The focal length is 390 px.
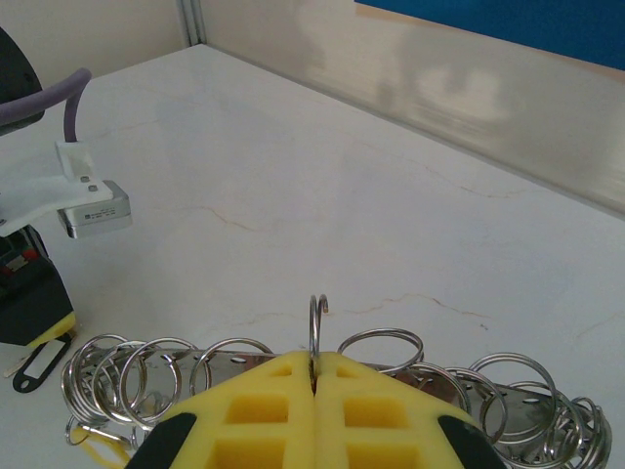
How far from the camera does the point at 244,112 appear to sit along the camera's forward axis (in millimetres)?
566

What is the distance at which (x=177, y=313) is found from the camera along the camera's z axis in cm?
32.5

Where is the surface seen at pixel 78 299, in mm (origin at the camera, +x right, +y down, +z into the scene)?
(-204, 57, 334)

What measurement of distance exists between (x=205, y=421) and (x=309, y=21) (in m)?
0.648

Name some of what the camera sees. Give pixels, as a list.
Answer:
- keyring [313, 328]

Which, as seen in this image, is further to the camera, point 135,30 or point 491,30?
point 135,30

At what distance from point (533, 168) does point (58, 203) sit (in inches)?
19.88

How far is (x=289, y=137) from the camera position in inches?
20.45

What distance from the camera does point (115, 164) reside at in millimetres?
474

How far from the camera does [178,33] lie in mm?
782

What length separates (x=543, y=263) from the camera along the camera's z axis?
368 millimetres

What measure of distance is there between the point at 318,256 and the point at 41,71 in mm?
606

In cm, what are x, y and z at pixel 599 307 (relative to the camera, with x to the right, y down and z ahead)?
(25.3, 6.4, 33.3)

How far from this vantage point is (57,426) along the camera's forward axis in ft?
0.856

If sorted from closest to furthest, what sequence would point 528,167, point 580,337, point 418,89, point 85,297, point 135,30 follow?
point 580,337 → point 85,297 → point 528,167 → point 418,89 → point 135,30

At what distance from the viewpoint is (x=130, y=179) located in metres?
0.452

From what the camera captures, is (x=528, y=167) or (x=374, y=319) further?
(x=528, y=167)

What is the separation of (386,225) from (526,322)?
0.513ft
